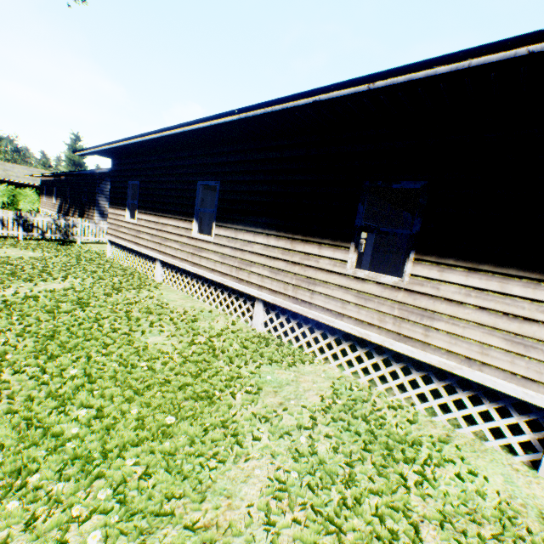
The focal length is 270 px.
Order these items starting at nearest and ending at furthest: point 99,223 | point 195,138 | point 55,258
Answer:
point 195,138 < point 55,258 < point 99,223

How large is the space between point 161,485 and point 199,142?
7.25 metres

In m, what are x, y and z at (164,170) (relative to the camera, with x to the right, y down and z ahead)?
(-3.60, -3.40, 9.12)

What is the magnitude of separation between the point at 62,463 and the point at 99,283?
6693mm

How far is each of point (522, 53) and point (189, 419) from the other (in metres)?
4.99

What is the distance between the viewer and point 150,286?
862cm

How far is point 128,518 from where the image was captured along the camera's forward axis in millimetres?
2193

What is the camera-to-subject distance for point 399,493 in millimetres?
2768

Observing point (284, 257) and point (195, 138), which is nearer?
point (284, 257)

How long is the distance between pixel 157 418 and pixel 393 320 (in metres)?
3.60

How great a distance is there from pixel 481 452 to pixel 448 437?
366 millimetres

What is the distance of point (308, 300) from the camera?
5.40m

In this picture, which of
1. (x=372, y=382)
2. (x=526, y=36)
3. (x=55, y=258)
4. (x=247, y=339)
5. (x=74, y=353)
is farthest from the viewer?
(x=55, y=258)

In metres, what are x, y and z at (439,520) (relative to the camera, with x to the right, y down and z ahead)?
(1.56, 2.32, 2.54)

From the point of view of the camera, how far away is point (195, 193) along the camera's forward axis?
26.0ft

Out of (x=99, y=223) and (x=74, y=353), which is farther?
(x=99, y=223)

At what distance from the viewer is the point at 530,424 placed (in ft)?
14.1

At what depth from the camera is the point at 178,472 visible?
2.58 meters

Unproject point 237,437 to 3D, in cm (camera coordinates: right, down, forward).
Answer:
(-39, 189, 312)

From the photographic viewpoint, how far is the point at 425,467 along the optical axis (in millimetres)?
3143

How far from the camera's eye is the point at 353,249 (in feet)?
15.7

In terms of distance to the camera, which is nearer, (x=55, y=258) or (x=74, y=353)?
(x=74, y=353)

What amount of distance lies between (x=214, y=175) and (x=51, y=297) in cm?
500
